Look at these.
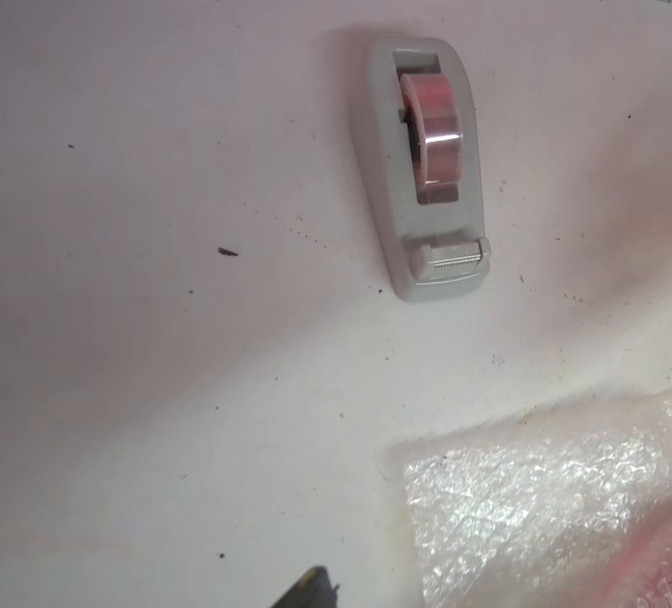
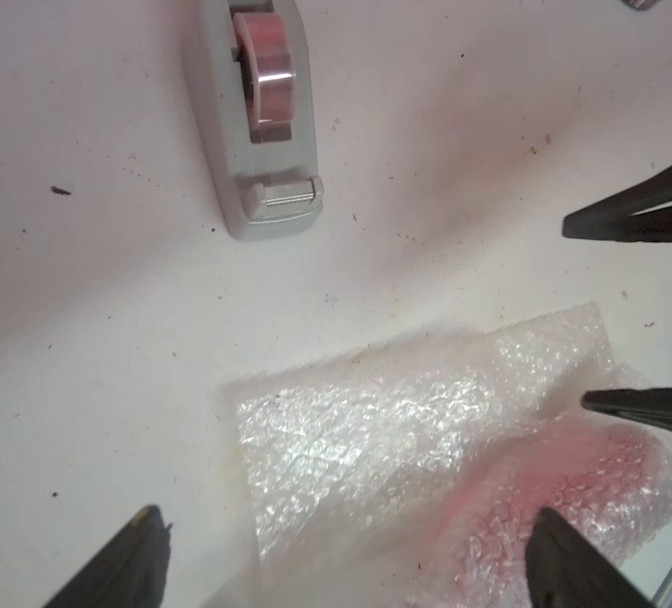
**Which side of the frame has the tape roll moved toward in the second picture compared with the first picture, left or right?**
left

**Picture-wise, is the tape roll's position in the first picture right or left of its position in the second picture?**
right

